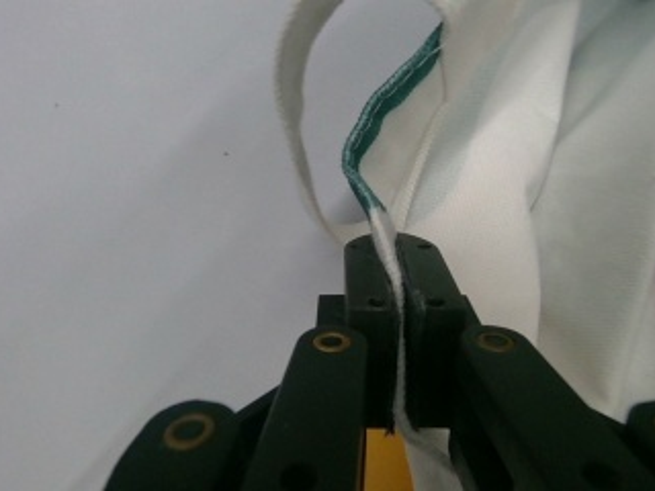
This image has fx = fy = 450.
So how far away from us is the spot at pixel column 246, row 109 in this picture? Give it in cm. Maybe 19.3 centimetres.
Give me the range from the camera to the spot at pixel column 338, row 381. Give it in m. Estimated at 0.062 metres.
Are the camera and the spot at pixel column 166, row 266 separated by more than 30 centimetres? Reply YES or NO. NO
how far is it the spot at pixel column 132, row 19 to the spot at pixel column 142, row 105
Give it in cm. 4.8 centimetres
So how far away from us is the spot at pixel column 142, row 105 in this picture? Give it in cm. That's 20.1 centimetres.
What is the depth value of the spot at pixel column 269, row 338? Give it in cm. It's 16.7 centimetres away.
